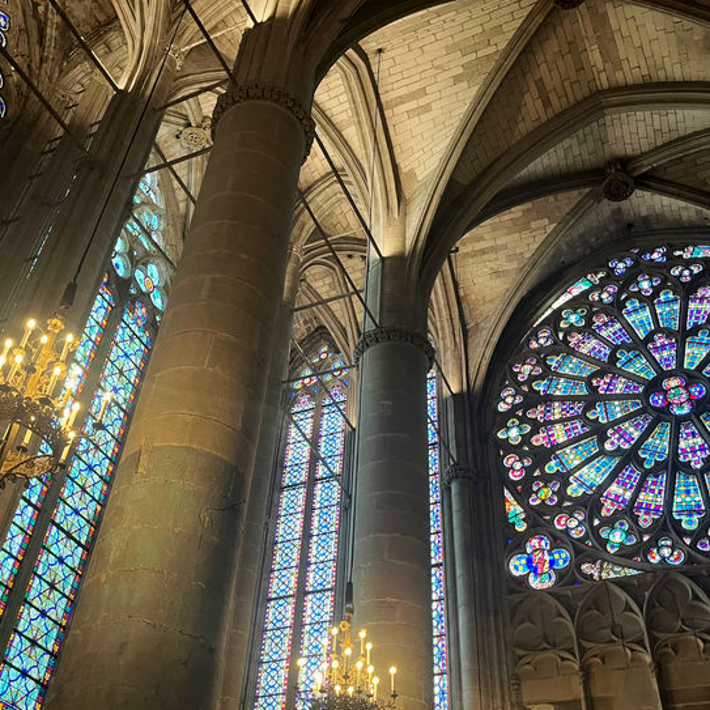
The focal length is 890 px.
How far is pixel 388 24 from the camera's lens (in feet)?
41.9

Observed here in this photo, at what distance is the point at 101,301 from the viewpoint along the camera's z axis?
51.2 feet

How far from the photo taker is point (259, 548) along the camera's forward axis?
1235 cm

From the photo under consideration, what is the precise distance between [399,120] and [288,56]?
219 inches

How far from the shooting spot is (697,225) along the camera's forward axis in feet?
58.8

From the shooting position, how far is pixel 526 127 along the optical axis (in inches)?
586

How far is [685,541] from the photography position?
14379 millimetres

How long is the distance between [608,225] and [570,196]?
124 cm

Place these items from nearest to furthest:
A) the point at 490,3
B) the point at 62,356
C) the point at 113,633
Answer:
the point at 113,633 < the point at 62,356 < the point at 490,3

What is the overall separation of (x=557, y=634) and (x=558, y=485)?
2.80 metres

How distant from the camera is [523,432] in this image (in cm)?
1705

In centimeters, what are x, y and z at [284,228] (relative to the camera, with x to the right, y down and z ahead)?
(-63, -114, 799)

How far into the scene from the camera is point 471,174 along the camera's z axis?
1459 cm

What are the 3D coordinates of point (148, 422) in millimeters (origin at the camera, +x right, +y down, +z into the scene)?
(-1463, 481, 6321)

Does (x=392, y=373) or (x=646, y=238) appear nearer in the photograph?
(x=392, y=373)

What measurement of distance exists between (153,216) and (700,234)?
35.7 feet

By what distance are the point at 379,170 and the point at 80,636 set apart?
10.7 meters

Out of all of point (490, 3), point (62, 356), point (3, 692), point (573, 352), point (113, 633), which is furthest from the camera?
point (573, 352)

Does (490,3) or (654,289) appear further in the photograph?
(654,289)

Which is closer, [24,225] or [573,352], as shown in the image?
[24,225]

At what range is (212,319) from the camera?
6.90 m

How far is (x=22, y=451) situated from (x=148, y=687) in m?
2.87

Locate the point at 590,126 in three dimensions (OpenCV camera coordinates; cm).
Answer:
(433, -421, 1642)
